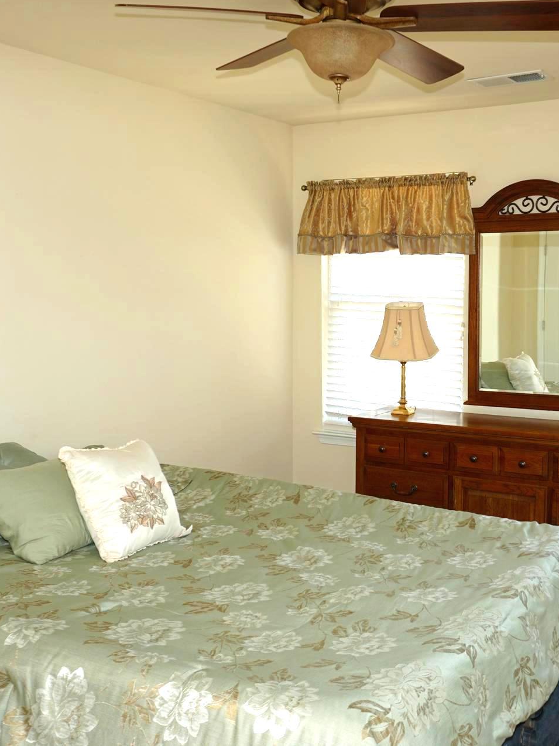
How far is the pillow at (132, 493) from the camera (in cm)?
299.1
